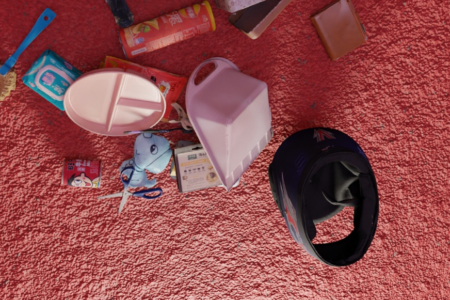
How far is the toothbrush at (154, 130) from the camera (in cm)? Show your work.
Edges: (124, 131), (191, 130)
True span across the view ≈ 16.5 cm
Span in the image = √((191 - 124)² + (131 - 130)²) = 67 px
Focal length ≈ 470 px
Distance = focal length · true span / span in the image = 470 · 16.5 / 67 = 115.7 cm
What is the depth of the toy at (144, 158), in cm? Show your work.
Edges: (160, 135), (131, 187)
True span across the view ≈ 14.9 cm
Span in the image = √((160 - 131)² + (187 - 135)²) = 60 px
Distance = focal length · true span / span in the image = 470 · 14.9 / 60 = 116.7 cm
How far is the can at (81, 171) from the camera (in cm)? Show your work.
Edges: (62, 173), (101, 173)
True span across the view ≈ 9.6 cm
Span in the image = 101 - 62 = 39 px
Distance = focal length · true span / span in the image = 470 · 9.6 / 39 = 115.7 cm
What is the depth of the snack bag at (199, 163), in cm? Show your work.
Edges: (169, 175), (218, 175)
True span across the view ≈ 12.6 cm
Span in the image = 218 - 169 = 49 px
Distance = focal length · true span / span in the image = 470 · 12.6 / 49 = 120.9 cm
